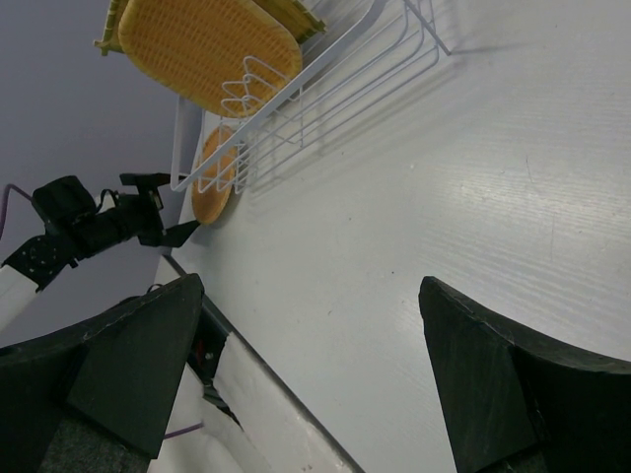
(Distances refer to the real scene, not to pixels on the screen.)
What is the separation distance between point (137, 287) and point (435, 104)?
0.788m

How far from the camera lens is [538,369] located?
6.5cm

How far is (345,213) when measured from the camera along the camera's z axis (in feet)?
1.376

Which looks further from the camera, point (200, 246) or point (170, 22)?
point (200, 246)

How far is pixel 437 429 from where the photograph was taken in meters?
0.297

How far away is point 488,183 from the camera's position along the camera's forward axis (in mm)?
295

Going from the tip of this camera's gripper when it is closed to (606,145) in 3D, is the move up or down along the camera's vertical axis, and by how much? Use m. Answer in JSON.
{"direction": "up", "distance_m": 0.074}

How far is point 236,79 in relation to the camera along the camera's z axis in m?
0.509

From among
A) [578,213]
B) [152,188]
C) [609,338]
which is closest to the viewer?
[609,338]

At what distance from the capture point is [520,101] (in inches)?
11.18

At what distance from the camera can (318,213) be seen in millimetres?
455

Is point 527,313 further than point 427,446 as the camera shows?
No

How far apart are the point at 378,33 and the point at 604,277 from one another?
32.5 cm

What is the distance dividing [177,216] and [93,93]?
29.3 centimetres

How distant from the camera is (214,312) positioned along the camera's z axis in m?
0.630

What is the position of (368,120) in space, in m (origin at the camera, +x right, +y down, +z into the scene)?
(0.048, -0.122, 0.412)

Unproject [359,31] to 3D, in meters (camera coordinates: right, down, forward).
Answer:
(0.025, -0.144, 0.270)

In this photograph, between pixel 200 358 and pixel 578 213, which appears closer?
pixel 578 213

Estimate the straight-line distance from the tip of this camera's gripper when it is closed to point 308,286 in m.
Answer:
0.307

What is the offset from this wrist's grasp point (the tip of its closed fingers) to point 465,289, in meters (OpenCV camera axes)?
(0.115, 0.023, 0.147)

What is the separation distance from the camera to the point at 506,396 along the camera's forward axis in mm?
77

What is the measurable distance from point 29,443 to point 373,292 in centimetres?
32.1

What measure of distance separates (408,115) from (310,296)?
0.729 feet

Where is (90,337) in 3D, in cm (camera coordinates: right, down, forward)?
(-5.1, 2.3, 8.4)

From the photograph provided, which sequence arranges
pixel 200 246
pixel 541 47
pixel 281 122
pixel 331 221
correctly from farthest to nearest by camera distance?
pixel 200 246, pixel 281 122, pixel 331 221, pixel 541 47

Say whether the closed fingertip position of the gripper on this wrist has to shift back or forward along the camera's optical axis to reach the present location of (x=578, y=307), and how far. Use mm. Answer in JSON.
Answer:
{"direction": "forward", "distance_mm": 87}

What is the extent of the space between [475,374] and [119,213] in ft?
2.001
